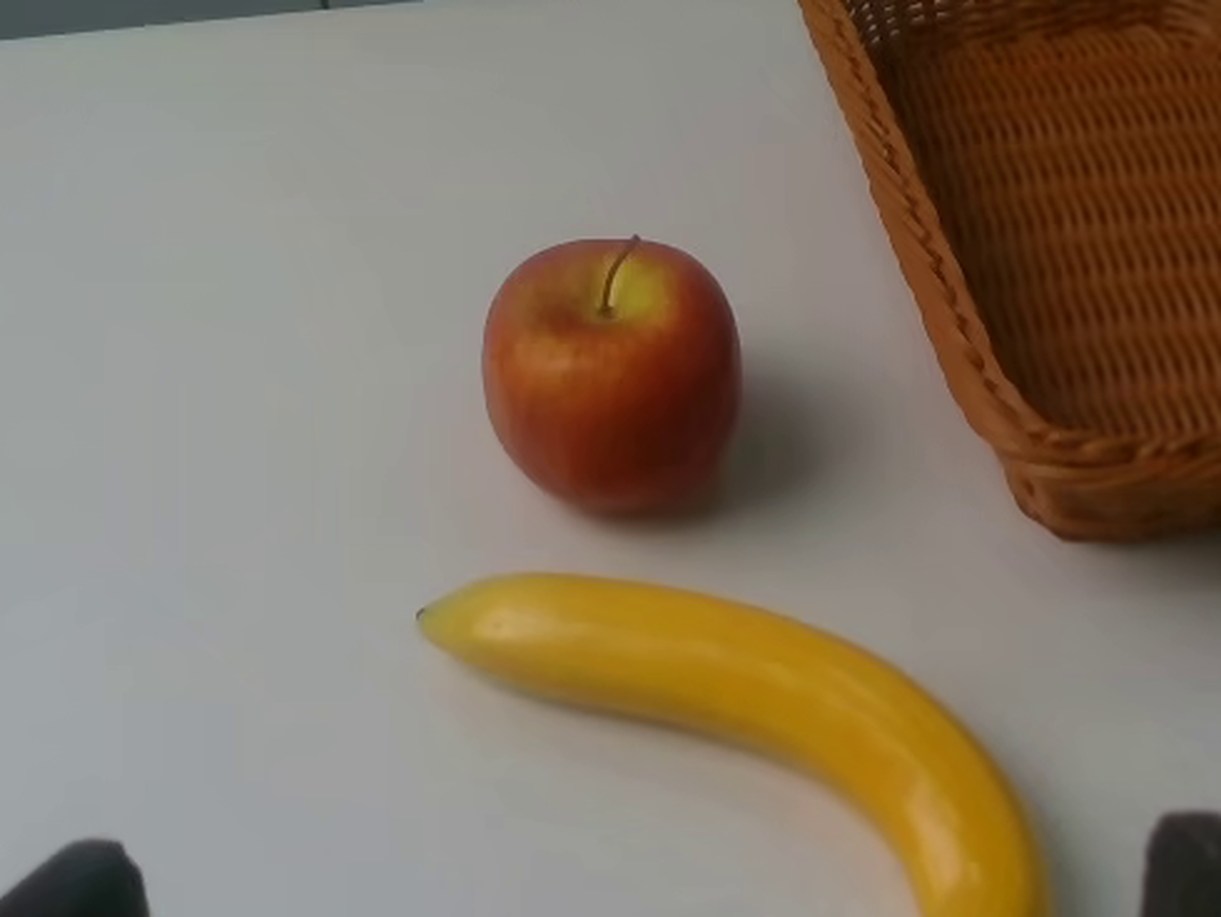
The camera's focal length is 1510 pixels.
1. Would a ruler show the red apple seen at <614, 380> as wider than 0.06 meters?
Yes.
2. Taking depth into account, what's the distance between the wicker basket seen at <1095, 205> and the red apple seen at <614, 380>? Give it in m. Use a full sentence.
distance from the wicker basket seen at <1095, 205> to the red apple seen at <614, 380> is roughly 0.224 meters
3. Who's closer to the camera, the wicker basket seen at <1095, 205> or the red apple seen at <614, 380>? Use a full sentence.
In the comparison between the wicker basket seen at <1095, 205> and the red apple seen at <614, 380>, the closer to the camera is the red apple.
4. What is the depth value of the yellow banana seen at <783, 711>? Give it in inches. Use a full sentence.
From where the picture was taken, the yellow banana seen at <783, 711> is about 16.1 inches away.
